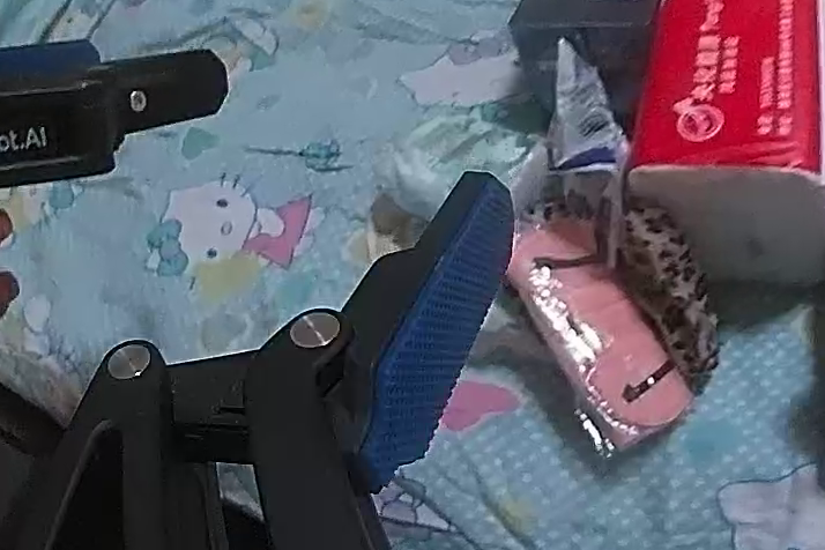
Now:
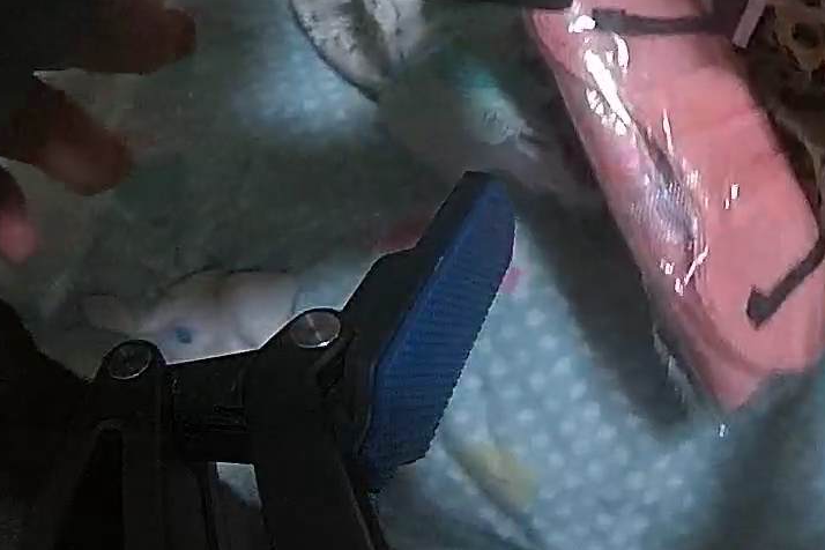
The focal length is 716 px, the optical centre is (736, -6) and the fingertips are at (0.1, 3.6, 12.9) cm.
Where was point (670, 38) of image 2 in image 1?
[576, 268]
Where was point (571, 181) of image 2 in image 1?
[538, 347]
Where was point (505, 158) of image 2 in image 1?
[503, 338]
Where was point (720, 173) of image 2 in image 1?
[605, 331]
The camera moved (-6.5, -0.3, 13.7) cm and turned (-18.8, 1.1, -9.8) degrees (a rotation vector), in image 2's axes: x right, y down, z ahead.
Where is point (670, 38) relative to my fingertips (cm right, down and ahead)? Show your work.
Same point in image 1: (576, 268)
Lens distortion: too large to triangulate
Depth by eye ≈ 14.1 cm
Right of the camera = (x − centre x) × depth / focal length = (670 − 736) × 14.1 / 716 = -1.3 cm
Down from the camera = (y − centre y) × depth / focal length = (38 − (-6)) × 14.1 / 716 = 0.9 cm
From the fingertips = (right, down, depth) − fingertips = (-1.3, 0.9, 14.1) − (0.1, 3.6, 12.9) = (-1.4, -2.7, 1.2) cm
Between the fingers? no
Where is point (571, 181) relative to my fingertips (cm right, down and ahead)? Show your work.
Same point in image 1: (538, 347)
Lens distortion: too large to triangulate
Depth by eye ≈ 14.2 cm
Right of the camera ≈ -3.4 cm
Down from the camera ≈ 3.9 cm
From the fingertips = (right, down, depth) − fingertips = (-3.4, 3.9, 14.2) − (0.1, 3.6, 12.9) = (-3.5, 0.3, 1.3) cm
Between the fingers? maybe
